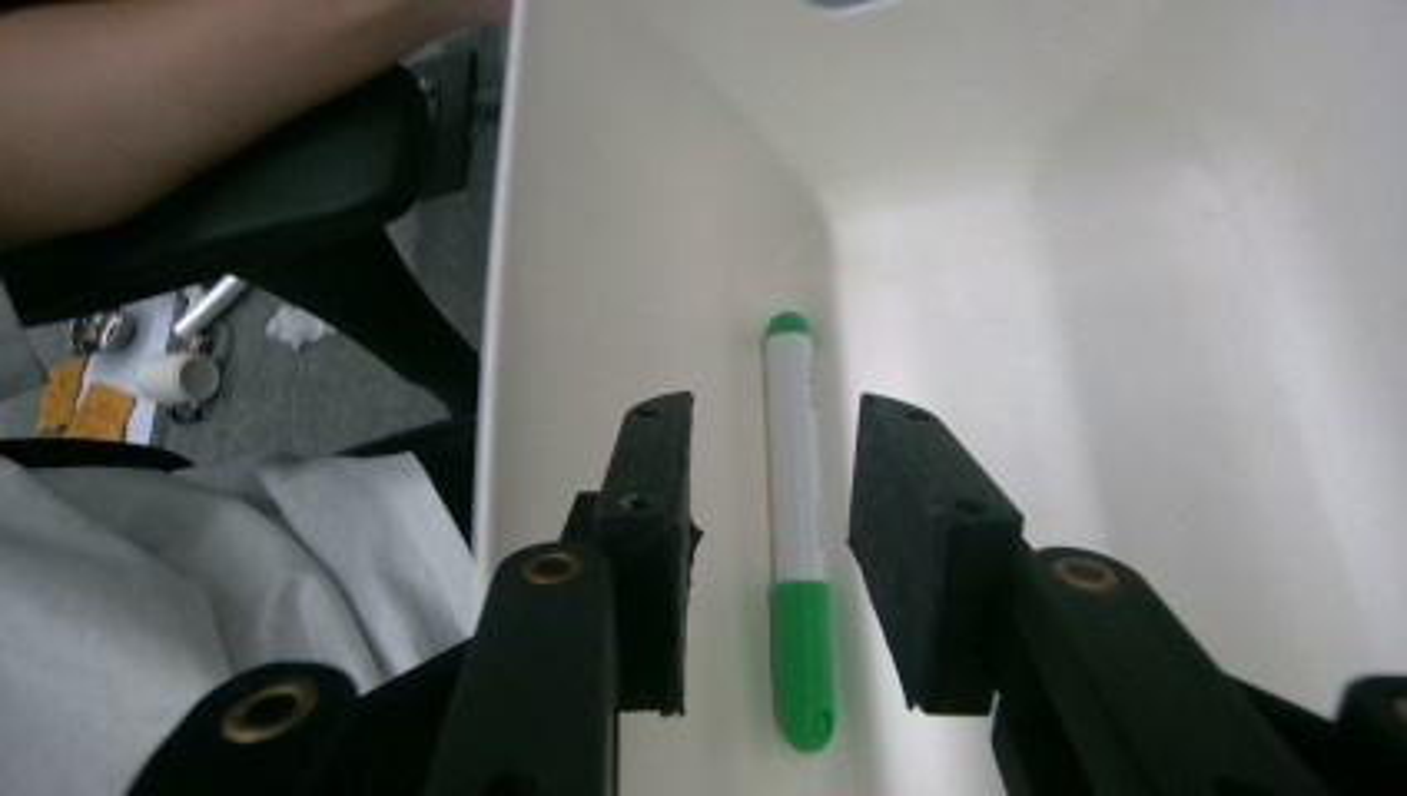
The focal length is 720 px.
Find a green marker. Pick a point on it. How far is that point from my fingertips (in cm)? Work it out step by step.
Where the fingertips would meet: at (759, 454), depth ≈ 11.2 cm
Green marker: at (794, 512), depth ≈ 21.9 cm
Forward = object depth - fingertip depth = 21.9 - 11.2 = 10.7 cm
Right of the fingertips ≈ 1.9 cm
Down from the fingertips ≈ 2.6 cm
Total distance = sqrt(forward^2 + right^2 + down^2) = sqrt(10.7^2 + 1.9^2 + 2.6^2) = 11.2 cm
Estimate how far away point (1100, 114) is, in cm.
21.2
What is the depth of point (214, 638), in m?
0.298
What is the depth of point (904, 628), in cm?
8.4
